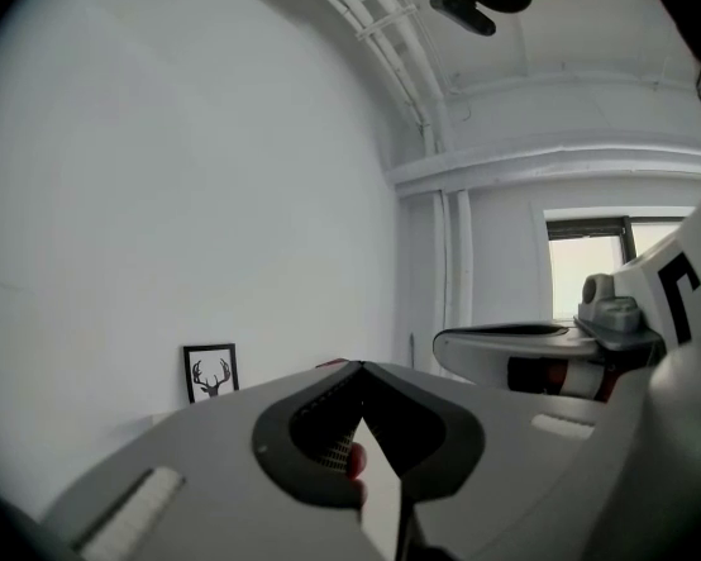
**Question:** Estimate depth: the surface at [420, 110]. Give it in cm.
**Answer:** 126.0cm

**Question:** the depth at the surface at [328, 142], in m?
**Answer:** 0.866m

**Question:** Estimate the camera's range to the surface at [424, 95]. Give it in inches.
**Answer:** 47.9in

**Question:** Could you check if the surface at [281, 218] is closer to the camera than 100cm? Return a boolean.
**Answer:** True

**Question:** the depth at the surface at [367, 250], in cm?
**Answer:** 114.7cm

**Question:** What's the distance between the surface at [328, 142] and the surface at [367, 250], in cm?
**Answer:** 65.1cm

